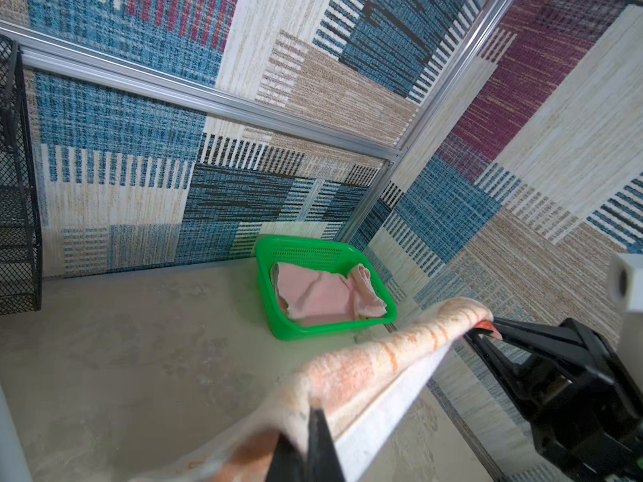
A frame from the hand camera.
Question: which one closer to camera, the surface at <371, 190> or the surface at <232, 235>?
Answer: The surface at <232, 235>.

Question: What's nearer the camera in this picture, the surface at <537, 284> or the surface at <3, 227>?
Answer: The surface at <3, 227>.

Question: Ranking the surface at <404, 113> and the surface at <265, 379> by distance from the camera, which comes out farther?
Answer: The surface at <404, 113>.

Question: What's the 3D distance the surface at <371, 190> to the surface at <537, 284> in centimeters?
Answer: Approx. 47.5 centimetres.

Question: Please estimate how far the surface at <120, 424> lies from the surface at <232, 235>. Answer in centimeters.
Answer: Approx. 40.8 centimetres.

Question: Where along the depth axis is the surface at <120, 424>, counting from the camera in centimeters?
Answer: Approx. 38.9 centimetres.

Question: Kindly provide the distance between the surface at <3, 227> and the surface at <404, 113>. Answer in centimeters.
Answer: Approx. 83.2 centimetres.

